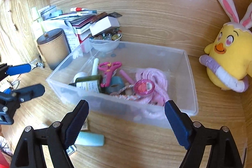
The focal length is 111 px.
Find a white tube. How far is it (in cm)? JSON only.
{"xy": [95, 66], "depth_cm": 29.1}
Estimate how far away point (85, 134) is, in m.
0.162
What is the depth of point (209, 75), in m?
0.232
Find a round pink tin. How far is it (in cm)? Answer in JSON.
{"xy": [143, 86], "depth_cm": 18.6}
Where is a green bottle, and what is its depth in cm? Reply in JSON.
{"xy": [87, 82], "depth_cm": 19.4}
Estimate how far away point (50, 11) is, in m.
0.332
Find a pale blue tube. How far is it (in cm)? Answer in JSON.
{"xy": [90, 139], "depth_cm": 15.6}
